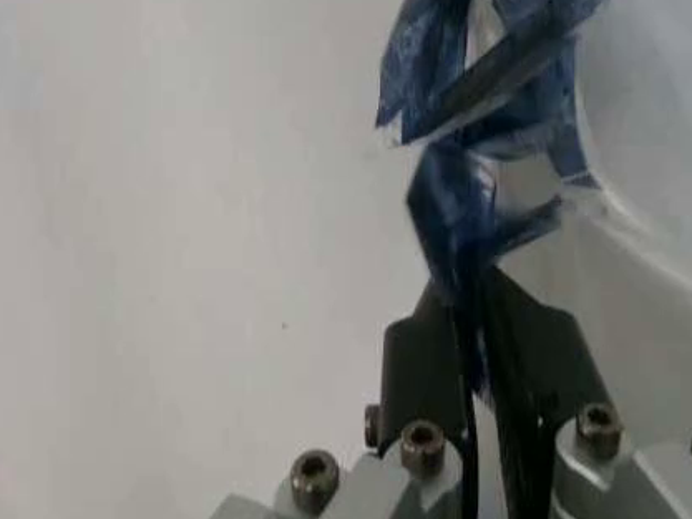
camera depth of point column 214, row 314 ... 27.8 centimeters
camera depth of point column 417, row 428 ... 9.0 centimeters
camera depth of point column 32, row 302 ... 38.4 centimeters
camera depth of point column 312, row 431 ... 25.1 centimeters
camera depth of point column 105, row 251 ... 32.4 centimeters
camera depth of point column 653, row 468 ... 7.2 centimeters
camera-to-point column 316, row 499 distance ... 8.3 centimeters
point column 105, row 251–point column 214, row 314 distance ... 8.8 centimeters
